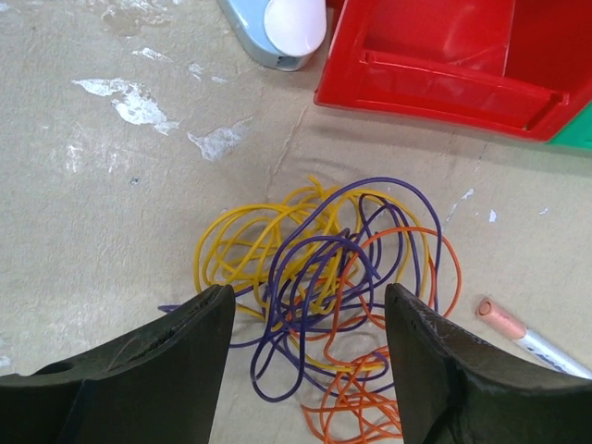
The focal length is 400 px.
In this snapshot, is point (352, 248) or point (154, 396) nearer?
point (154, 396)

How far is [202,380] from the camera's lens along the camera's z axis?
0.11 m

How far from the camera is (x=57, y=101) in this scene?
174 mm

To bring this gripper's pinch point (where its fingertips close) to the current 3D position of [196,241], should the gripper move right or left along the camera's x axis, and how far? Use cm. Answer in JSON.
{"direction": "left", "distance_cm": 5.1}

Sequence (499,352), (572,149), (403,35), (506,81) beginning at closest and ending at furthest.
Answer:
(499,352), (506,81), (403,35), (572,149)

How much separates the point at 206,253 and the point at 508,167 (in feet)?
0.57

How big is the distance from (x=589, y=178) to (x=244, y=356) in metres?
0.23

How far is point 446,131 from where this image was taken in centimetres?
21.0

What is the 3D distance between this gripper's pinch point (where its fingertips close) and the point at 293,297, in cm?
4.1

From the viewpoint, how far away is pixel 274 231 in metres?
0.20

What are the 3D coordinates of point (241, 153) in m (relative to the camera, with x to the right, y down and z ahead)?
(-0.025, -0.032, 0.191)

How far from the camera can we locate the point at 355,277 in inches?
8.15

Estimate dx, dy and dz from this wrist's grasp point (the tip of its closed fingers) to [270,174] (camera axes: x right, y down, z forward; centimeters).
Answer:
(-1.7, -4.9, 4.6)

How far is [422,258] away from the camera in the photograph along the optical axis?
217 mm

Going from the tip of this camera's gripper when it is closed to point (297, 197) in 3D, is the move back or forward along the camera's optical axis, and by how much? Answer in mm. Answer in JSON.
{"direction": "forward", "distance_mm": 50}

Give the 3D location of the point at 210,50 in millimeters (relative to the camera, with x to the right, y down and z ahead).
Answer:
(-38, -77, 182)

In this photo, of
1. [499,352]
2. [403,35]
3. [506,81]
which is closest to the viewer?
[499,352]

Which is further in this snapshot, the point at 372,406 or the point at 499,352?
the point at 372,406

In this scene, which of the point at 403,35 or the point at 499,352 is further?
the point at 403,35

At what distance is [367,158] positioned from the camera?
0.20 m

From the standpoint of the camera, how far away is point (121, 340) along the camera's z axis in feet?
0.30

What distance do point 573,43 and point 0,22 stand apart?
24.1 cm

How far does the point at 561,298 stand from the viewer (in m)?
0.24

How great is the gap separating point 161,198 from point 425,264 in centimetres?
14.1

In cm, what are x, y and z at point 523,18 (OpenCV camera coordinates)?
(12.1, -10.8, 20.2)

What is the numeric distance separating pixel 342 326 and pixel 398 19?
0.16m

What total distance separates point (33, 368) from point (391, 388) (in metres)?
0.18
